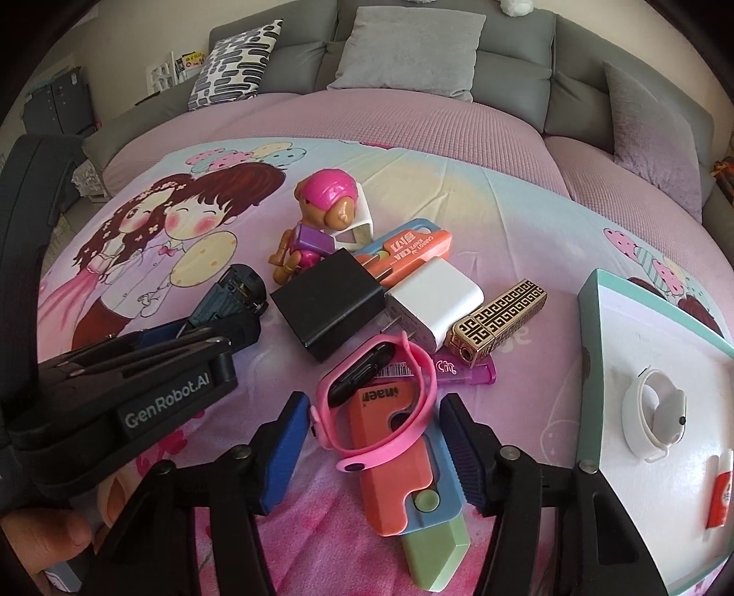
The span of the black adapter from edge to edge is 4.9 cm.
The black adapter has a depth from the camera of 14.1 cm.
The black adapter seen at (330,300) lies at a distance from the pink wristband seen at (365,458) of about 7.8 cm.
